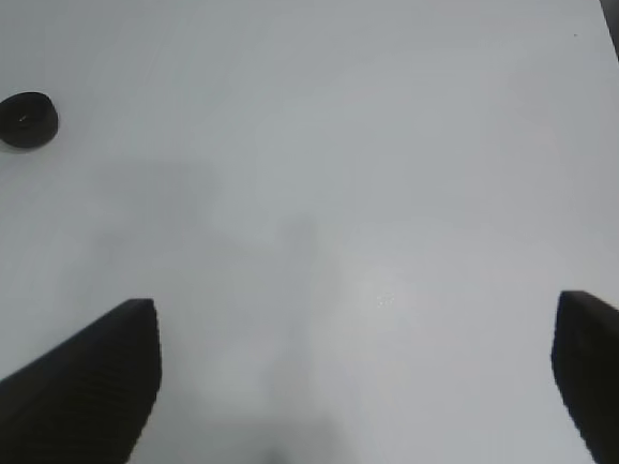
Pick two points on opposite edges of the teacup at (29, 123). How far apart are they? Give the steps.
Physical span ≈ 5.7 cm
Edges: (29, 92), (29, 149)
Span in the image = 149 − 92 = 57 px
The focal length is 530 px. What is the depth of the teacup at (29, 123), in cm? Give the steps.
Depth = focal length × physical span / span in the image = 530 × 5.7 / 57 = 53.0 cm
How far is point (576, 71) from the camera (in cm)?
62.2
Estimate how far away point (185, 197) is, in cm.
48.0
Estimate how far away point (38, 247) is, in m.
0.44
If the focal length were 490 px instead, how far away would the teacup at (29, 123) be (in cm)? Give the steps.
Depth = focal length × physical span / span in the image = 490 × 5.7 / 57 = 49.0 cm
